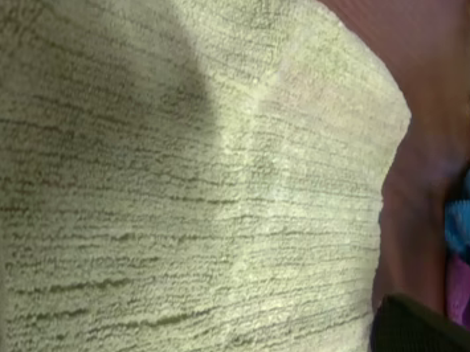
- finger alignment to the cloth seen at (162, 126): 3 millimetres to the left; 20 millimetres up
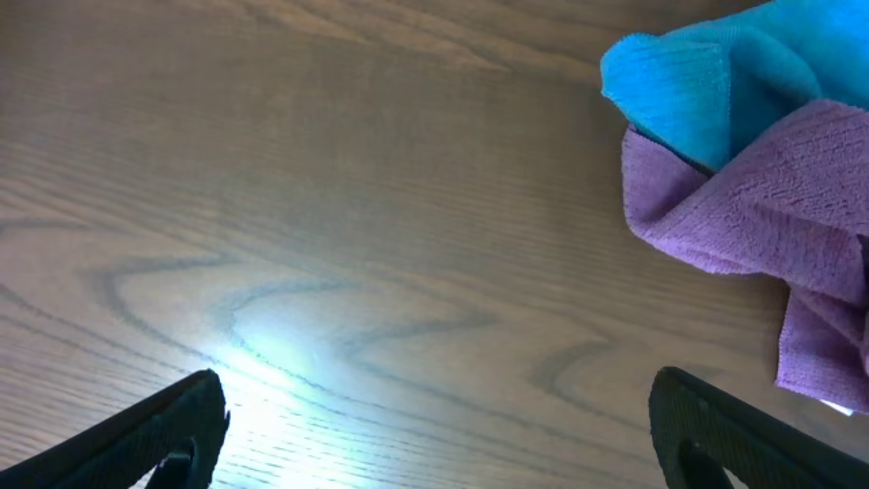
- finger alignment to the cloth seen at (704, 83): 165 millimetres to the right; 49 millimetres up
